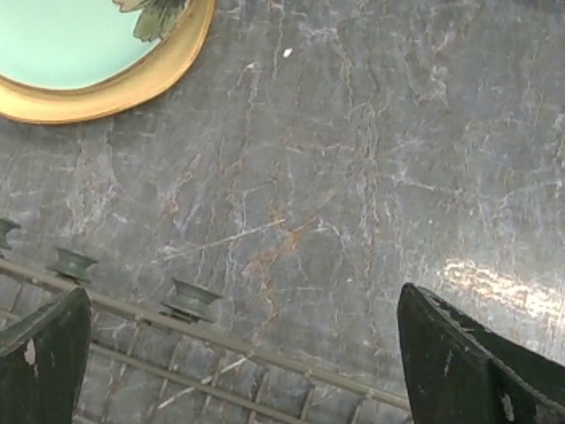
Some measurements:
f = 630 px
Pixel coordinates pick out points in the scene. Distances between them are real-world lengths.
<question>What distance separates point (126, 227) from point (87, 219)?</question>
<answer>29 mm.</answer>
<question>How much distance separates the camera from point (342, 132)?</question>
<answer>427 mm.</answer>
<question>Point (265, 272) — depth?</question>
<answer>404 mm.</answer>
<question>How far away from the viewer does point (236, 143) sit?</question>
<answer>432 mm.</answer>
